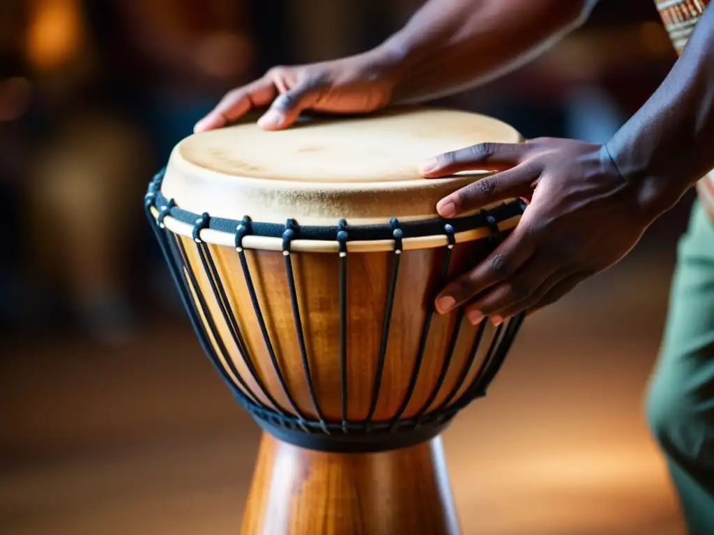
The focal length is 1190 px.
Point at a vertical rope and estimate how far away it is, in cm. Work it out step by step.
Position in the image: (259, 315)
Opposite edges: (238, 226), (304, 428)
Size in the image = √((304 - 238)² + (428 - 226)²) = 213 px
Real size ≈ 19.6 cm
Distance = focal length × real size / size in the image = 1190 × 19.6 / 213 = 109.5 cm
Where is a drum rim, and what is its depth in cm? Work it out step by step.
Position in the image: (330, 233)
Opposite edges: (158, 225), (515, 225)
Size in the image = 515 - 158 = 357 px
Real size ≈ 31.6 cm
Distance = focal length × real size / size in the image = 1190 × 31.6 / 357 = 105.3 cm
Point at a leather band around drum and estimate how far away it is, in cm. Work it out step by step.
Position in the image: (328, 230)
Opposite edges: (148, 205), (517, 216)
Size in the image = √((517 - 148)² + (216 - 205)²) = 369 px
Real size ≈ 32.9 cm
Distance = focal length × real size / size in the image = 1190 × 32.9 / 369 = 106.1 cm
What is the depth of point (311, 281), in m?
1.070
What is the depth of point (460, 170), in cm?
106.5
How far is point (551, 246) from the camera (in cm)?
104.5
